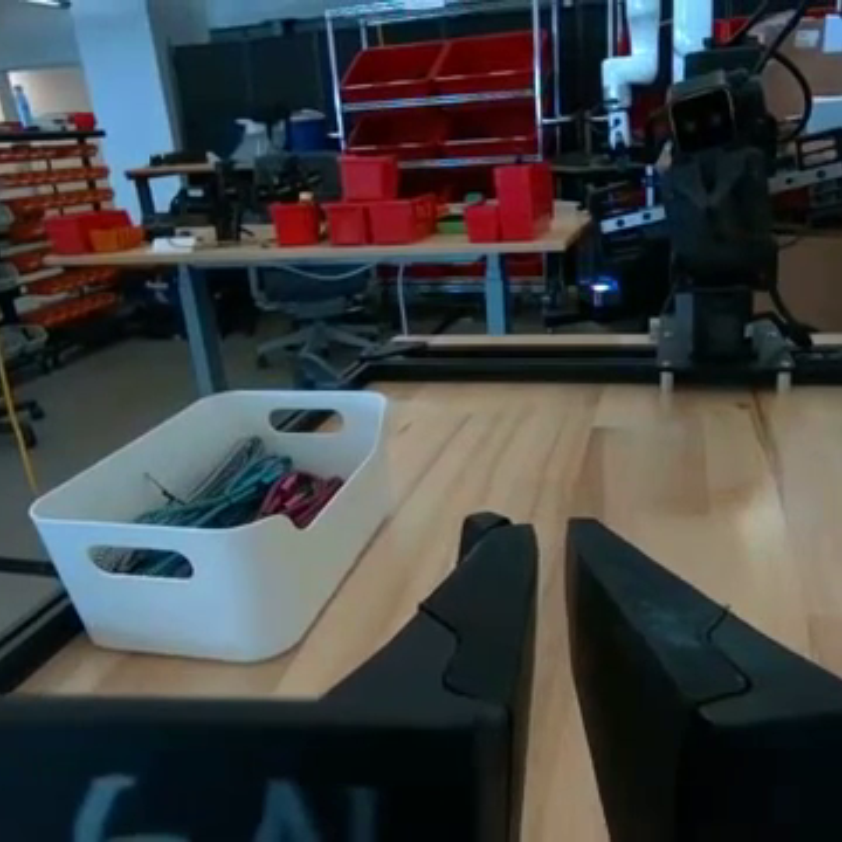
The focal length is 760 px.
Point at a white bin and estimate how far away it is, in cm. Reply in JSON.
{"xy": [230, 616], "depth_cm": 37.7}
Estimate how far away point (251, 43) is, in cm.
441.9
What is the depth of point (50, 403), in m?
3.596
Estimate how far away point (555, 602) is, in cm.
42.5
